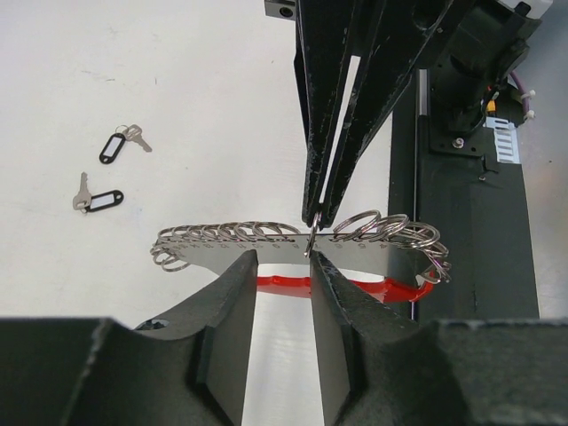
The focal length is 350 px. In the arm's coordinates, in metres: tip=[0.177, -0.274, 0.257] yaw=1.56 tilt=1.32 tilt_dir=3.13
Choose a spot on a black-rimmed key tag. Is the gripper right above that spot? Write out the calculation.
Black-rimmed key tag: at (111, 199)
Going straight down, the gripper lands at: (285, 331)
Gap right in the image: about -0.216 m
Gap up in the image: about 0.156 m
Image right, in the arm's axes = (cos(yaw), sin(yaw)) = (cos(1.56), sin(1.56)) = (0.011, 1.000)
Image up, in the arm's axes = (-sin(yaw), cos(yaw)) = (-1.000, 0.011)
Move = gap right * image right + gap up * image up = -0.216 * (0.011, 1.000) + 0.156 * (-1.000, 0.011) = (-0.158, -0.214) m
Target = tip + move = (0.177, -0.274) + (-0.158, -0.214) = (0.019, -0.488) m
Distance to move = sqrt((-0.158)^2 + (-0.214)^2) = 0.266 m
Lined up (within 0.02 m)? 0.266 >= 0.02, so no
